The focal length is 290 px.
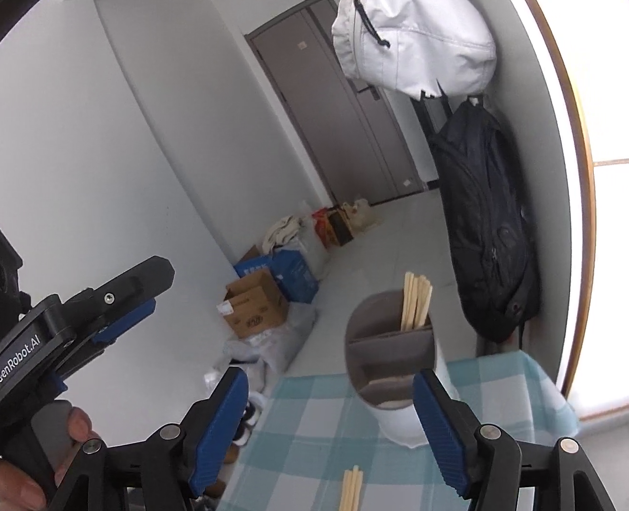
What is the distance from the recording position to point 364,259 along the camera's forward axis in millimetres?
1760

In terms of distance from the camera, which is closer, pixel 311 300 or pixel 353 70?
pixel 353 70

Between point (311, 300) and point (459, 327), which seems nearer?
point (459, 327)

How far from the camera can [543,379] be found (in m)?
0.325

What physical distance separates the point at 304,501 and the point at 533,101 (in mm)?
571

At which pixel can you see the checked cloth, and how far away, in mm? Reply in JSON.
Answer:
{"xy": [505, 392], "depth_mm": 294}

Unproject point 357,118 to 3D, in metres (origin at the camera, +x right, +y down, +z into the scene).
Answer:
(0.341, -1.175, 2.285)

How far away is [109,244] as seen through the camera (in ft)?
3.162

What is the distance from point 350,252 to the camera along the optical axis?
1.953 metres

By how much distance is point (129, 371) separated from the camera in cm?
89.6

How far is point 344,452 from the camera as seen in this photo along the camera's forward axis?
340 mm

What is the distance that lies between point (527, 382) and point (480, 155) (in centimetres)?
33.9

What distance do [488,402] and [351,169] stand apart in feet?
8.074

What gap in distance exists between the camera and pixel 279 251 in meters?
1.636

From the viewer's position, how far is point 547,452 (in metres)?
0.053

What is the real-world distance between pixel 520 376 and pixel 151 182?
1.467m

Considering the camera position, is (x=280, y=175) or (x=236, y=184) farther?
(x=280, y=175)

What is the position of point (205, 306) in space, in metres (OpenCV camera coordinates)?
(-0.517, 0.228, 1.310)
